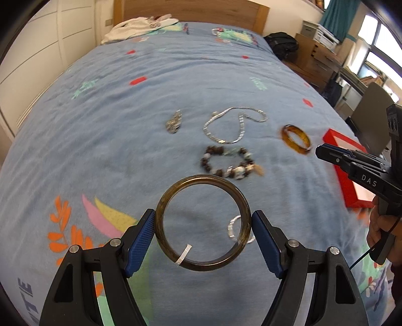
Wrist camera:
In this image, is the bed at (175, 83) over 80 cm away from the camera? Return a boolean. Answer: false
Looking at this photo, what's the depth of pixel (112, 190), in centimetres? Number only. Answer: 17.6
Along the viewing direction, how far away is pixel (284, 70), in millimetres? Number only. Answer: 613
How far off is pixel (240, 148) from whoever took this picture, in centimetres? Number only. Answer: 23.0
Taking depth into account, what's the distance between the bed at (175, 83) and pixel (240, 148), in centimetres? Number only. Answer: 23.7
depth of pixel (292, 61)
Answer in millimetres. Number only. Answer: 1276
